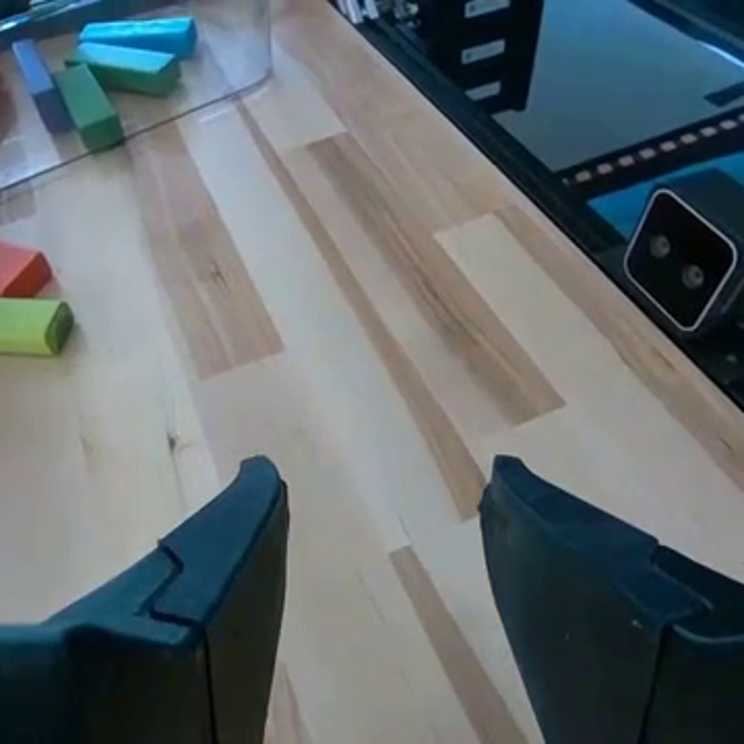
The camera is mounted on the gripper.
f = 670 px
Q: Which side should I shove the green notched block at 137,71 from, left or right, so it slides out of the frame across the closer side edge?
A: Right.
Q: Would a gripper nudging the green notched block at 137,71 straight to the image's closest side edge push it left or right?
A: Left.
